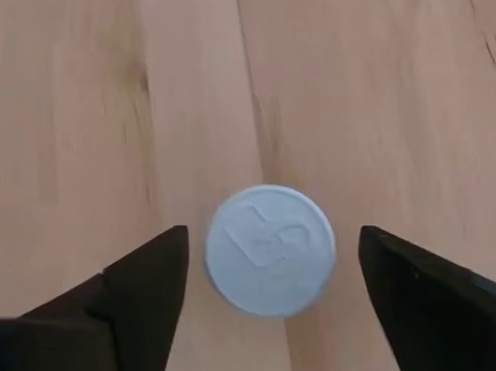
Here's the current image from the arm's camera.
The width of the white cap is 1.3 inches.
